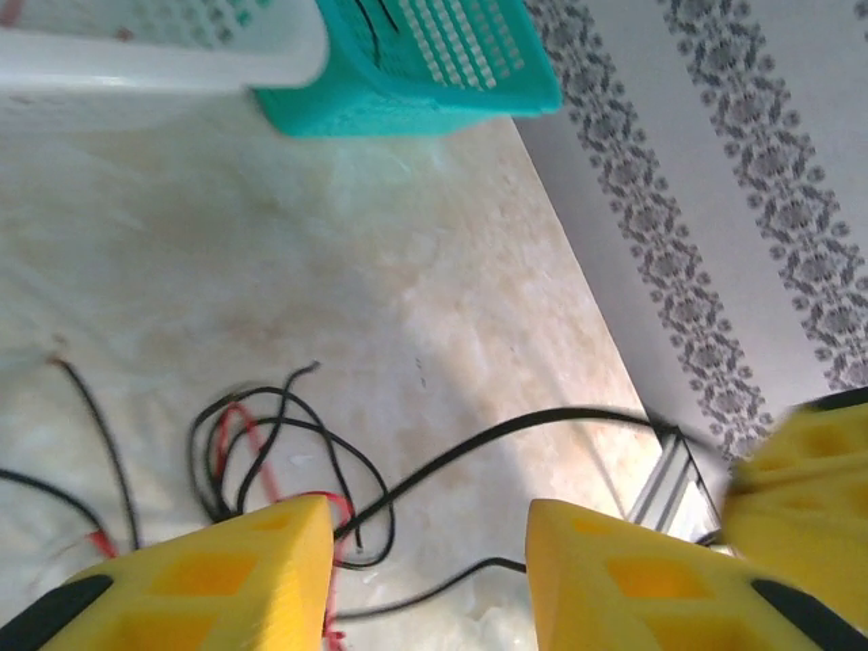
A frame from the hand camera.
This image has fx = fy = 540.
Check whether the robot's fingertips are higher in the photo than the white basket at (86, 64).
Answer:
No
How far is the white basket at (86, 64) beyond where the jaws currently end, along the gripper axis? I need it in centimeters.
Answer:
10.8 centimeters
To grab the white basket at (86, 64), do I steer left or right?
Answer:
Left
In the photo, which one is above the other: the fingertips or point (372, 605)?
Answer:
The fingertips
